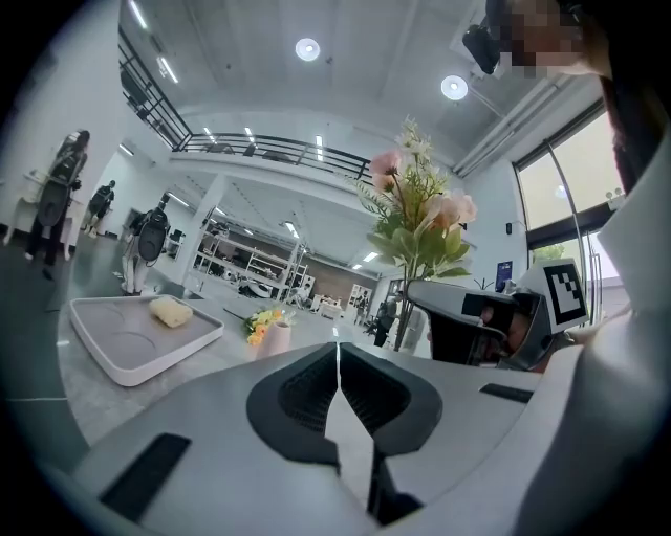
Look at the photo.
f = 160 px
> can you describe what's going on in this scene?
it's a wide fisheye view of a bright, high-ceilinged indoor space with a railed upper level and several humanoid figures standing on the left. a gripper fills the foreground, with a tray, some flowers and another device with a black and white marker around it. part of a person with a blurred face shows at the top right.
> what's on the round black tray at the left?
the tray's not round or black, it's light-coloured with corners, and holds a pale yellowish lump
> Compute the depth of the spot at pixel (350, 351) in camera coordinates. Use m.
Roughly 0.09 m
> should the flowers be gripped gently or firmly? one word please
gently
